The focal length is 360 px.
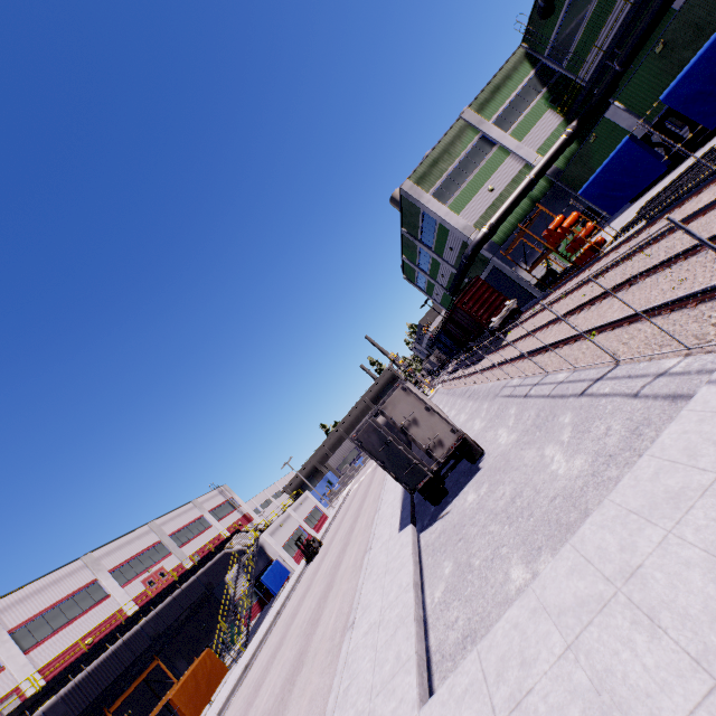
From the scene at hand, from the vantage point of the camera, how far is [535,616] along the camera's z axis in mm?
4574

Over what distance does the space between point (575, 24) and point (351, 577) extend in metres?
40.3

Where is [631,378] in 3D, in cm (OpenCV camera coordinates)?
(552, 42, 723)

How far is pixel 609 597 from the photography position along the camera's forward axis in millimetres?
3879

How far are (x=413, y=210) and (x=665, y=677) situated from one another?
34.9m

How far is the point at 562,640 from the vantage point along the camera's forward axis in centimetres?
399

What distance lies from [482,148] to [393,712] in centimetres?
3596

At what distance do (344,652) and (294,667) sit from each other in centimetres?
563

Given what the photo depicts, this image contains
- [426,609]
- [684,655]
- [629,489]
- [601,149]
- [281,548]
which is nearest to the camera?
[684,655]

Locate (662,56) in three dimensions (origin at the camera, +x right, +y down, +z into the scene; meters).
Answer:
(15.45, -15.28, 18.14)

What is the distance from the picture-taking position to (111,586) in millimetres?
30375

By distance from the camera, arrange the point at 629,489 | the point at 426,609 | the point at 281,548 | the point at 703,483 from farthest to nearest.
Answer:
the point at 281,548 > the point at 426,609 > the point at 629,489 > the point at 703,483

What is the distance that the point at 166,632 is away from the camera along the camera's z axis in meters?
29.2

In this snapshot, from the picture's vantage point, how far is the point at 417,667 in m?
6.03

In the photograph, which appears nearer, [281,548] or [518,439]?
[518,439]

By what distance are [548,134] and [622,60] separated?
612 cm

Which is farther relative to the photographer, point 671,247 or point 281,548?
point 281,548

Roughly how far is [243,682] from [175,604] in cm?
1939

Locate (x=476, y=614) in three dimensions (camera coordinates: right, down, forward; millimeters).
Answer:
(2146, 4667, 6508)

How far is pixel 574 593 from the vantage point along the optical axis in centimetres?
432

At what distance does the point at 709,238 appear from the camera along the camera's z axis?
800cm

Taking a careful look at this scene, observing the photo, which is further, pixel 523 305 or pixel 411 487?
pixel 523 305

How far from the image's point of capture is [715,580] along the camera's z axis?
3.13 meters
